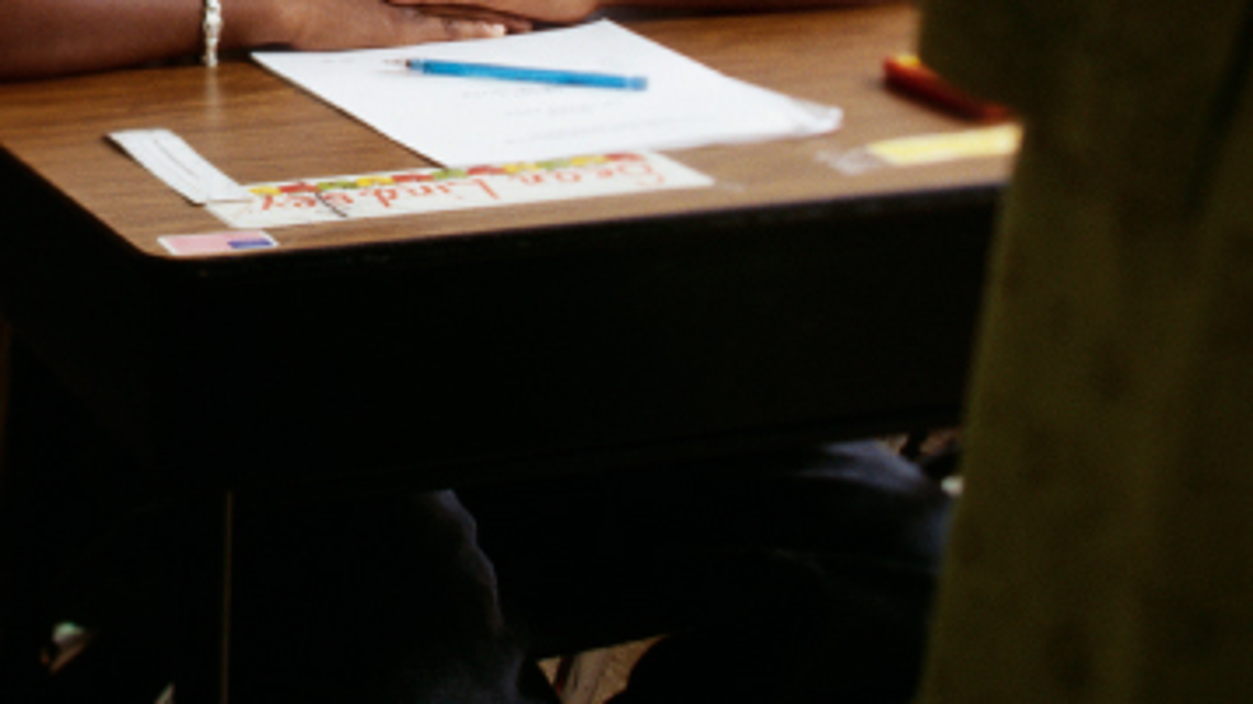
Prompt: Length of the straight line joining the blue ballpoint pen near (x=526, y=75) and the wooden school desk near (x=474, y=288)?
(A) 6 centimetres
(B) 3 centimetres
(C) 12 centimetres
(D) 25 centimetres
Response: (D) 25 centimetres

